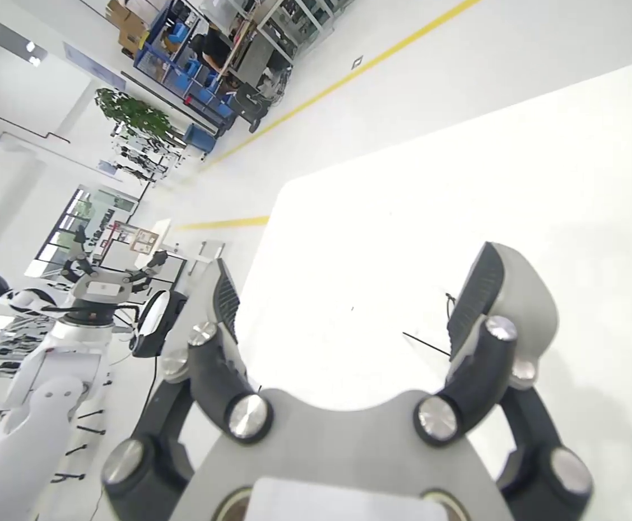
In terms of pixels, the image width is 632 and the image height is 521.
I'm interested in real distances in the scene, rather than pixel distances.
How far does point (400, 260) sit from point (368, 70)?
2.411 meters

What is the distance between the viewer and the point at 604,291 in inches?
9.12

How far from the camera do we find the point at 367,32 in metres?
2.303

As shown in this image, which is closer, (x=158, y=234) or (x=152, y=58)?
(x=158, y=234)

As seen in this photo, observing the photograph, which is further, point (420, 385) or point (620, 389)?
point (420, 385)

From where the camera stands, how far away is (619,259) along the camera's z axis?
22.8cm

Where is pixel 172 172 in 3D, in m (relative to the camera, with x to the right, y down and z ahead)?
(-3.233, -2.062, 6.031)

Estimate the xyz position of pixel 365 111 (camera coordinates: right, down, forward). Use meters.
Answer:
(0.416, -1.255, 1.948)

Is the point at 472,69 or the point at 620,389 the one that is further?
the point at 472,69

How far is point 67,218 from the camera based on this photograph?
18.493ft

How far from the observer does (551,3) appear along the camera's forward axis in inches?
40.07

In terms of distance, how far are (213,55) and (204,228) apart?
2.498 metres

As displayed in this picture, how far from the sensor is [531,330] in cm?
7.1

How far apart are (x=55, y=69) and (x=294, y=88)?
4.994 meters

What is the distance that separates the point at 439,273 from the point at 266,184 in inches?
107.83

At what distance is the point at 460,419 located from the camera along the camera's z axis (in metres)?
0.057

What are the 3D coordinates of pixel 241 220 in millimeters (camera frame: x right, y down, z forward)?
(-837, -480, 2980)

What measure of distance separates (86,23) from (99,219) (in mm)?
3577

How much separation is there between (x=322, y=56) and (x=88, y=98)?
5122 mm

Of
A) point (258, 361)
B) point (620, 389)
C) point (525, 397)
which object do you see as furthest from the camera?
point (258, 361)

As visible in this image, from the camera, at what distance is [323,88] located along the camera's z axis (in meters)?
2.638

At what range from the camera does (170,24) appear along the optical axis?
12.631 ft

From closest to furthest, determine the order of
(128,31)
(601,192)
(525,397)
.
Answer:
1. (525,397)
2. (601,192)
3. (128,31)
